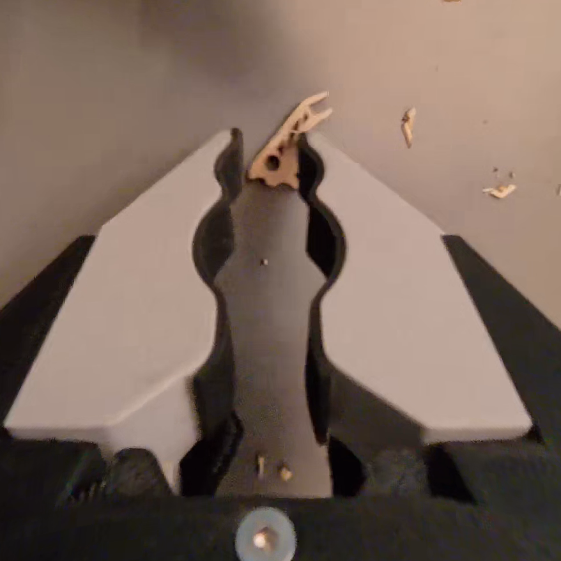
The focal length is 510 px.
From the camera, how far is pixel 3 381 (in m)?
0.071

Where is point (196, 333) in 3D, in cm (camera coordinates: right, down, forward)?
(-1.2, 0.6, 7.8)

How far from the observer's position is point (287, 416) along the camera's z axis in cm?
16.4

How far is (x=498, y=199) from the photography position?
0.171m

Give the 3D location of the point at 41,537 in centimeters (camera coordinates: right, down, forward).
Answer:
(-2.3, 2.3, 5.5)

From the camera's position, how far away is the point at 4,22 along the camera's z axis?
5.18 inches

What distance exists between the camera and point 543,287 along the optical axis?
0.178m

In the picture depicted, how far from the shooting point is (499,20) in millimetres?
163

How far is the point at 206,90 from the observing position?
14.6cm

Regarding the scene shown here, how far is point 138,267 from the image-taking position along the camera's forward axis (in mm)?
87

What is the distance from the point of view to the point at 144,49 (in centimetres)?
14.0
